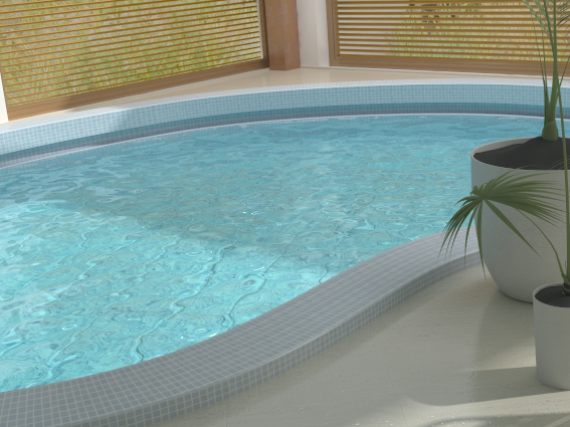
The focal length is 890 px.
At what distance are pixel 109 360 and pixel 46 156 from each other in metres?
5.07

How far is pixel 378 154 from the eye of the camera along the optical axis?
26.5 ft

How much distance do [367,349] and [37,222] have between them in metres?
3.81

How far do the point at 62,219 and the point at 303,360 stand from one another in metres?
3.68

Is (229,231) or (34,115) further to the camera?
(34,115)

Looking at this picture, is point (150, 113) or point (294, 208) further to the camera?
point (150, 113)

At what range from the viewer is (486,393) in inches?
125

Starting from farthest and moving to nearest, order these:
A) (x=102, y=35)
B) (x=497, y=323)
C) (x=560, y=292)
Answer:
1. (x=102, y=35)
2. (x=497, y=323)
3. (x=560, y=292)

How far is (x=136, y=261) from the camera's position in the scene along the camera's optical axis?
5.67 m

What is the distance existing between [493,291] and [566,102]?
5.34m

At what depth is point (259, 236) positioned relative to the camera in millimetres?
5988

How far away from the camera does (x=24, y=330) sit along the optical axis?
186 inches

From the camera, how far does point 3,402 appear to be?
3225 mm

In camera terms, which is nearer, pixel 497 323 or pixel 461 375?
pixel 461 375

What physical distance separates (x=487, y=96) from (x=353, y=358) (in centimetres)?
643

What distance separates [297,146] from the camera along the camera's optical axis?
865 cm

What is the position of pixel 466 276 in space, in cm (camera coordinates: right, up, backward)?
(88, -31, -430)

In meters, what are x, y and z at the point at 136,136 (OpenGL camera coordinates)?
(-1.58, 0.82, -9.58)

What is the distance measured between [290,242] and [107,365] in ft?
6.16

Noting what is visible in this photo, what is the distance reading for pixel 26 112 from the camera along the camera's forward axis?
9.75 metres

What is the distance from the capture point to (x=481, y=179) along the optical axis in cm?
383

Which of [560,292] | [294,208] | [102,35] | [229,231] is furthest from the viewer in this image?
[102,35]

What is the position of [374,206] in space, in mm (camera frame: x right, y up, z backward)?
(652, 51, -6483)
